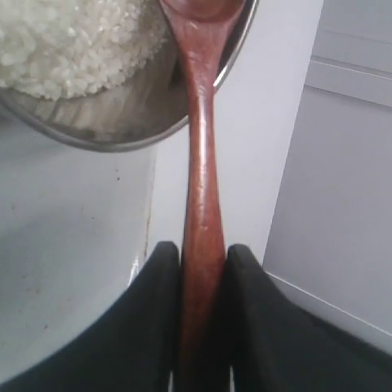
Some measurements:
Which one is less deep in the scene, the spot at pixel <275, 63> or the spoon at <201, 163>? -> In the depth comparison of the spot at pixel <275, 63> and the spoon at <201, 163>, the closer one is the spoon at <201, 163>.
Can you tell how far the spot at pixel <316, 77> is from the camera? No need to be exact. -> The camera depth at the spot at pixel <316, 77> is 816 mm.
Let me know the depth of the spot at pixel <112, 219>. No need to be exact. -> In camera coordinates, the spot at pixel <112, 219> has a depth of 238 mm.
